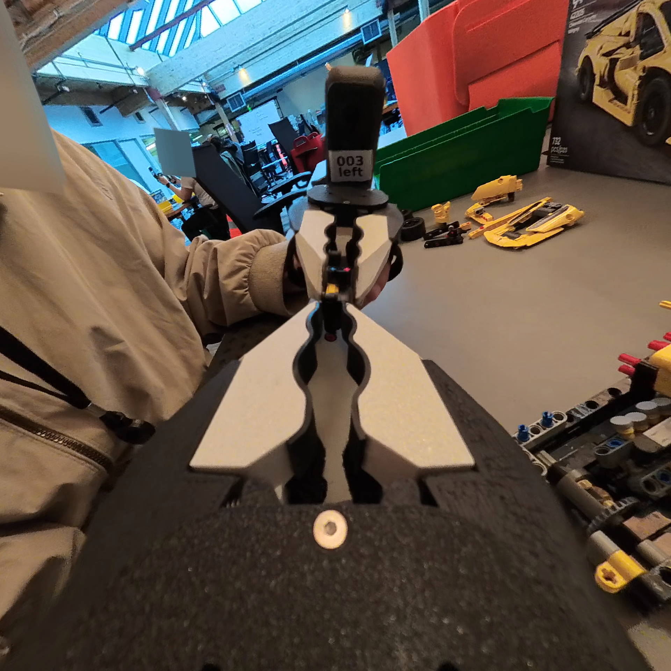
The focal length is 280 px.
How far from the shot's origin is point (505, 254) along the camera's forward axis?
1.149 feet

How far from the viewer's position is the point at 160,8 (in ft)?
14.75

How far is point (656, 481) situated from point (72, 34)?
6.20 m

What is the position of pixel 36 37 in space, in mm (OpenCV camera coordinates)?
(-3728, -3719, 3514)

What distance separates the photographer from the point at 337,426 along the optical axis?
0.809ft

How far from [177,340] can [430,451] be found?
0.37m

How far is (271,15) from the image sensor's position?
4.87m

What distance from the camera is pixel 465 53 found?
56.2cm

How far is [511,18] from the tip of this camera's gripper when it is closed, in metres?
0.78

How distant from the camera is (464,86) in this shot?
599 millimetres

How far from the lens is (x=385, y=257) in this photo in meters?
0.19

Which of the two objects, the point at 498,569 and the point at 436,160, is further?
the point at 436,160

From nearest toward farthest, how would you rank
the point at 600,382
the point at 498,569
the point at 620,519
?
the point at 498,569
the point at 620,519
the point at 600,382

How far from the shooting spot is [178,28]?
4.94 meters

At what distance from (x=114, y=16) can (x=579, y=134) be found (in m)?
5.79

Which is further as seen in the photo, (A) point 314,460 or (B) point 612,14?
(B) point 612,14

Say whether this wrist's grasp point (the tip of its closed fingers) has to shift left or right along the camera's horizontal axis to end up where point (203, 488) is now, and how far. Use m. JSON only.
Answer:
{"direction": "left", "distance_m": 0.027}

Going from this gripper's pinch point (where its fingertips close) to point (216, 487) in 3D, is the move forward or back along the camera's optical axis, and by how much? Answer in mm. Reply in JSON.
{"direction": "back", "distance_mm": 93}

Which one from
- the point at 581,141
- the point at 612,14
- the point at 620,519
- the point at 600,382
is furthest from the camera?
the point at 581,141

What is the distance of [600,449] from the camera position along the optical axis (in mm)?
144

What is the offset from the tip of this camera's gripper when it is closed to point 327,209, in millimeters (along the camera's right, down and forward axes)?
(-6, -91, 84)

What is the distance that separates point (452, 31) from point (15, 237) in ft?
2.52

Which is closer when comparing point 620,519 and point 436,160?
point 620,519

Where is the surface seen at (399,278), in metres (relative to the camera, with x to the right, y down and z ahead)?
(0.090, -0.081, 0.396)

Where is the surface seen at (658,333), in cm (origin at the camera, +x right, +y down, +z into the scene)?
(24.0, -0.1, 20.9)

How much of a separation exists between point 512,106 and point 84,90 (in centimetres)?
759.4

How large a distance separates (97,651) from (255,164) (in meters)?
4.63
